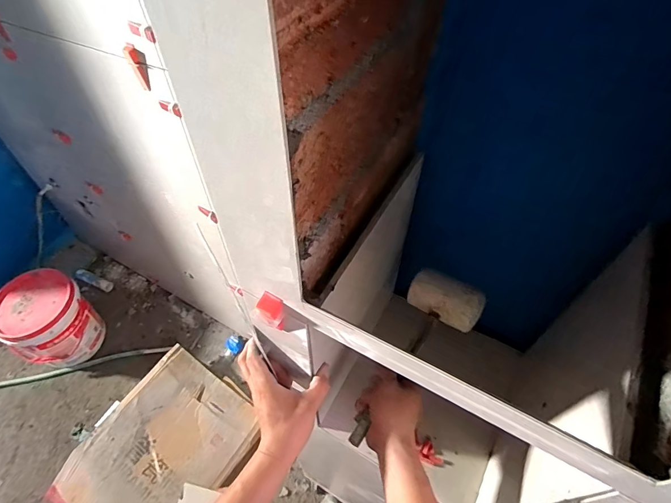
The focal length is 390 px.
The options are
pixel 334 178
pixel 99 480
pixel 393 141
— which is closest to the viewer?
pixel 334 178

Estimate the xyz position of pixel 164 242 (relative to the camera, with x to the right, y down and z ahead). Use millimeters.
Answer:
(-784, -40, 1715)

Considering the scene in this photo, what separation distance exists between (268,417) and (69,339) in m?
1.370

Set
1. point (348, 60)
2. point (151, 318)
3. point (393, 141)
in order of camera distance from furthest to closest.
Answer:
point (151, 318) → point (393, 141) → point (348, 60)

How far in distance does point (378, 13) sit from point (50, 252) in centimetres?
214.8

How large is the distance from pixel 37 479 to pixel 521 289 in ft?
5.557

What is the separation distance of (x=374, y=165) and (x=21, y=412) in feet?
5.824

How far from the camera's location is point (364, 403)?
524 millimetres

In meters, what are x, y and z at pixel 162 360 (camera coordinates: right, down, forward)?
(-0.683, 0.431, 1.480)

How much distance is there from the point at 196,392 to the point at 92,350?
524 millimetres

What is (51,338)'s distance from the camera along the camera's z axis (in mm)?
1371

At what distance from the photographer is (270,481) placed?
1.463 feet

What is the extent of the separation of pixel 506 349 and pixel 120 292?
1.689 metres

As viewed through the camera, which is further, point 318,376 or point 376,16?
point 318,376

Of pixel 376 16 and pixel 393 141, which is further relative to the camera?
pixel 393 141

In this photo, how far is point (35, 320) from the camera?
1.318 meters

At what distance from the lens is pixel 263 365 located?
48.6cm

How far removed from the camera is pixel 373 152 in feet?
1.349

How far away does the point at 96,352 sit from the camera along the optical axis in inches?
62.19

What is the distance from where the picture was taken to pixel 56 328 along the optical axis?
136.3 cm

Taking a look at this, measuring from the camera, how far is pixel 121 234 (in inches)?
61.87

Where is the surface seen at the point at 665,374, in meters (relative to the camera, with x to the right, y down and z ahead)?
(0.275, 0.104, 0.357)

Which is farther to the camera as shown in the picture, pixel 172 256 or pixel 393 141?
pixel 172 256
